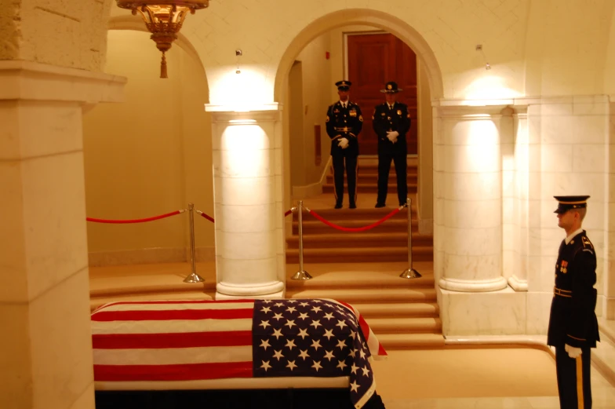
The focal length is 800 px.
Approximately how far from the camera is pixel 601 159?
9125mm

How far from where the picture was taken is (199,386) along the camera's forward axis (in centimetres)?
628

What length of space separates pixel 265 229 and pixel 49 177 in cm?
671

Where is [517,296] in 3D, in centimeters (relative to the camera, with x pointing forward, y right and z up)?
(945, 248, -108)

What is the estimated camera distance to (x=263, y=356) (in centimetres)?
629

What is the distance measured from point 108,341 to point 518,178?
5377 mm

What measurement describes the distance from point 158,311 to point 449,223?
4.18 m

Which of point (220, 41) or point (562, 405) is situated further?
point (220, 41)

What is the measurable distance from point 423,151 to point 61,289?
934 centimetres

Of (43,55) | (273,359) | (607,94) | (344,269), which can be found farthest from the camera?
(344,269)

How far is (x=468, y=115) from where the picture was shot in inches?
368

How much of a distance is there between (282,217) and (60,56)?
7.10m

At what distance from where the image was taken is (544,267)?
9.39 metres

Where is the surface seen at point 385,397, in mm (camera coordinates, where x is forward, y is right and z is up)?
(7824, 764, -1888)

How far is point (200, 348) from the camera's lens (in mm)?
6293

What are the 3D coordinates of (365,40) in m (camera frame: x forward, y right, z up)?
(16.30, 1.19, 3.34)

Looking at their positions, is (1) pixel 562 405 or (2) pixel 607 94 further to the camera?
(2) pixel 607 94

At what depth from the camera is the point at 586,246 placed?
6305 mm

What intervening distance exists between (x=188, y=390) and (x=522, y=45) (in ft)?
18.2

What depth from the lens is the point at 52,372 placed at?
2.98 metres

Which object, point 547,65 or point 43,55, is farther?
point 547,65

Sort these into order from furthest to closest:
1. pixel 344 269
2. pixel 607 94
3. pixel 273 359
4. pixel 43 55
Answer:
1. pixel 344 269
2. pixel 607 94
3. pixel 273 359
4. pixel 43 55

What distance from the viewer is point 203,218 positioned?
12.1 metres
